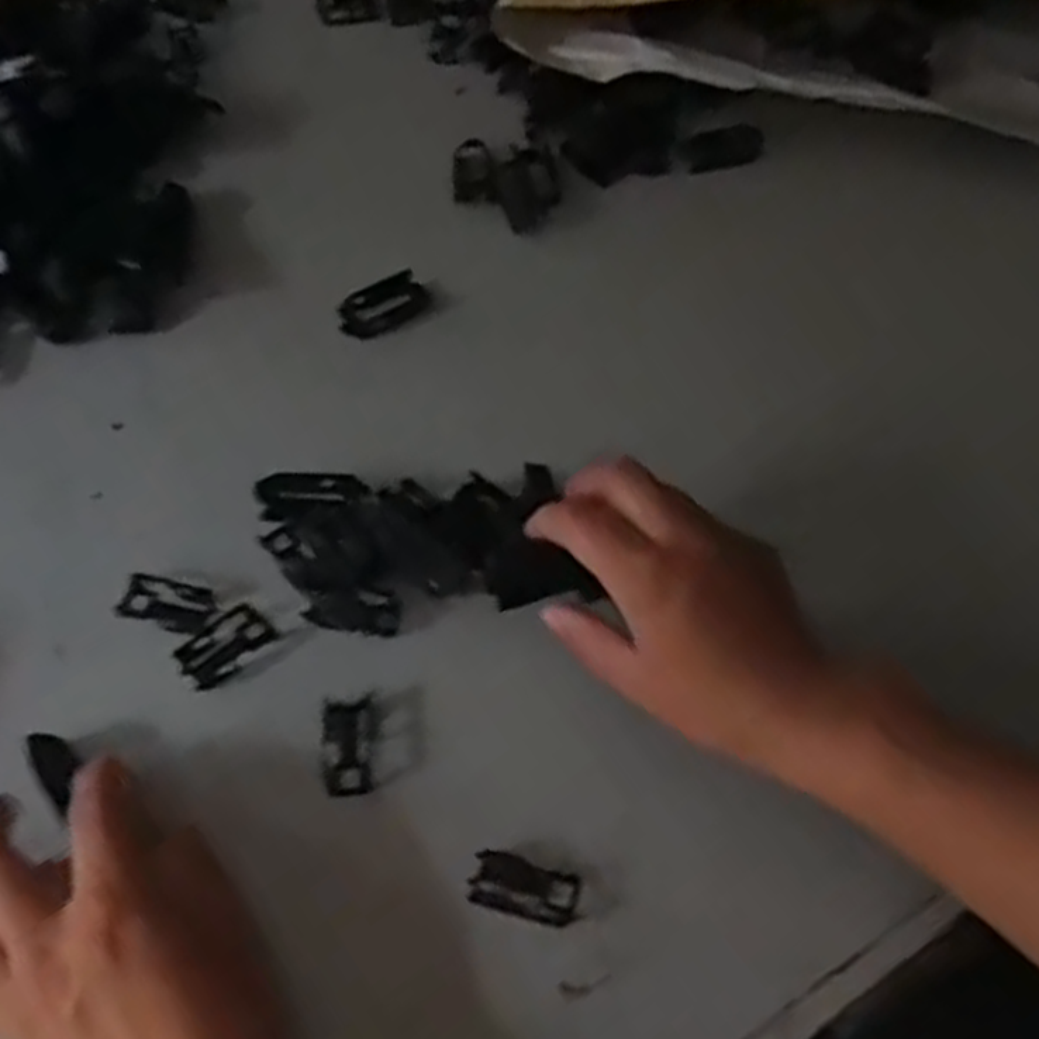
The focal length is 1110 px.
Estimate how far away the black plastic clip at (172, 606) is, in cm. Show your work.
Edge pixels: (126, 588), (216, 610)
Actual size: about 3.9 cm
Apparent size = sqrt((216 - 126)^2 + (610 - 588)^2) = 93 px
Distance = focal length * actual size / apparent size = 1110 * 3.9 / 93 = 46.5 cm
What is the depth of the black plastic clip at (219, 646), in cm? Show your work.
Edge pixels: (184, 676), (260, 612)
Actual size: about 4.2 cm
Apparent size = sqrt((260 - 184)^2 + (676 - 612)^2) = 99 px
Distance = focal length * actual size / apparent size = 1110 * 4.2 / 99 = 47.1 cm
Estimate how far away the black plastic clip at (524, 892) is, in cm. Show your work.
Edge pixels: (467, 881), (578, 914)
Actual size: about 4.2 cm
Apparent size = sqrt((578 - 467)^2 + (914 - 881)^2) = 116 px
Distance = focal length * actual size / apparent size = 1110 * 4.2 / 116 = 40.2 cm
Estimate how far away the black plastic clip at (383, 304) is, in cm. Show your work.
Edge pixels: (339, 327), (425, 288)
Actual size: about 4.9 cm
Apparent size = sqrt((425 - 339)^2 + (327 - 288)^2) = 94 px
Distance = focal length * actual size / apparent size = 1110 * 4.9 / 94 = 57.9 cm
